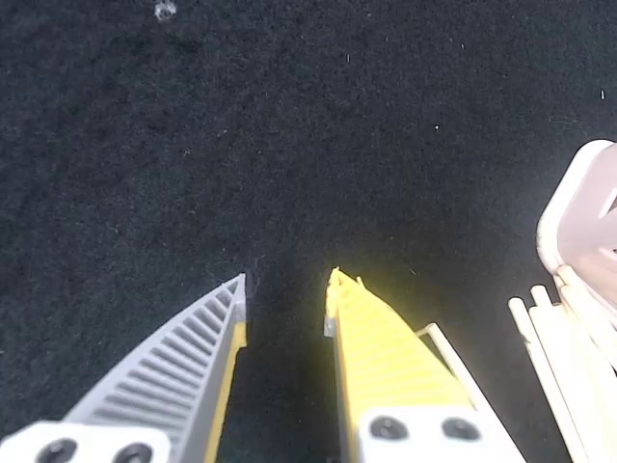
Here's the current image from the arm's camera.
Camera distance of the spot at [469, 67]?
~7.4 in
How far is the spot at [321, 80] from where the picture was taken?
~6.6 in
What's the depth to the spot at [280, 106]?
~6.4 in
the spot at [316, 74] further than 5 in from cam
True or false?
true
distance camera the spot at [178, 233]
~5.8 in
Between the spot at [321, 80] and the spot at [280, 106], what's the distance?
~0.8 in
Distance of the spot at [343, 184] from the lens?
~6.5 in
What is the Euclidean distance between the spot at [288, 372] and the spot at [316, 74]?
~4.3 in
